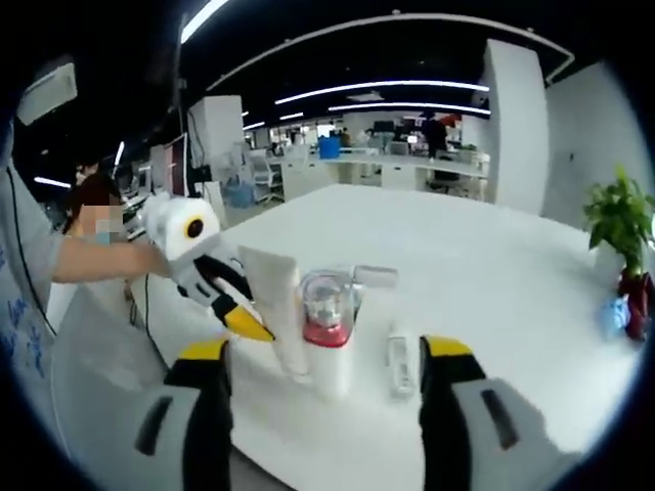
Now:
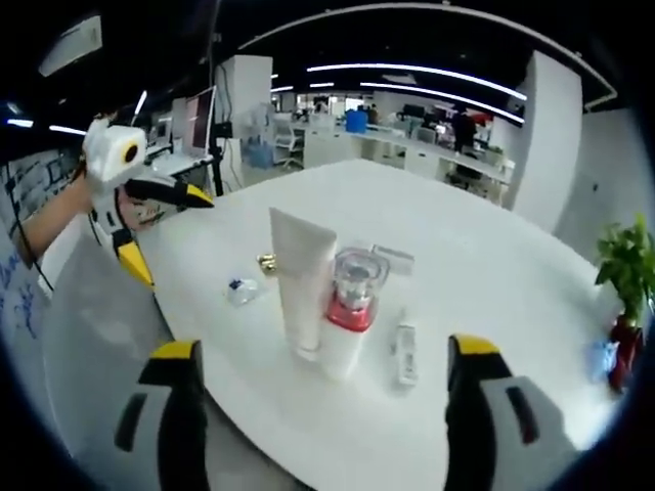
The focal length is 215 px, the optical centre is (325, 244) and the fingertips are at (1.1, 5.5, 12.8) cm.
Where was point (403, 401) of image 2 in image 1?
[404, 410]
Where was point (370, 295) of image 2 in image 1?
[341, 310]
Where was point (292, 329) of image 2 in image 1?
[281, 356]
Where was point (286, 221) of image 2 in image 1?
[253, 255]
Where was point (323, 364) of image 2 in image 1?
[318, 385]
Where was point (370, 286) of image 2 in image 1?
[338, 302]
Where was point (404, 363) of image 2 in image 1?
[400, 373]
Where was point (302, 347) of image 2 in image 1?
[295, 372]
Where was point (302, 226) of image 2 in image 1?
[266, 258]
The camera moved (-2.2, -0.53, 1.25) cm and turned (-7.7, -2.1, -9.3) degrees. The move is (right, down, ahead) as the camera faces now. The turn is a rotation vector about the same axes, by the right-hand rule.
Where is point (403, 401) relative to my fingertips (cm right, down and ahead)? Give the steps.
Same point in image 1: (404, 410)
Lens distortion: too large to triangulate
Depth by eye ≈ 19.1 cm
Right of the camera ≈ 9.3 cm
Down from the camera ≈ 18.6 cm
Offset = (right, down, depth) - fingertips = (9.3, 18.6, 19.1) - (1.1, 5.5, 12.8) = (8.2, 13.1, 6.3) cm
Between the fingers? no
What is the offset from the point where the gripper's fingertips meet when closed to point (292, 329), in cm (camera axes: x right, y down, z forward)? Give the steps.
Same point in image 1: (281, 356)
Lens distortion: too large to triangulate
Depth by eye ≈ 20.9 cm
Right of the camera ≈ -3.4 cm
Down from the camera ≈ 8.9 cm
Offset = (right, down, depth) - fingertips = (-3.4, 8.9, 20.9) - (1.1, 5.5, 12.8) = (-4.5, 3.4, 8.1) cm
Between the fingers? no
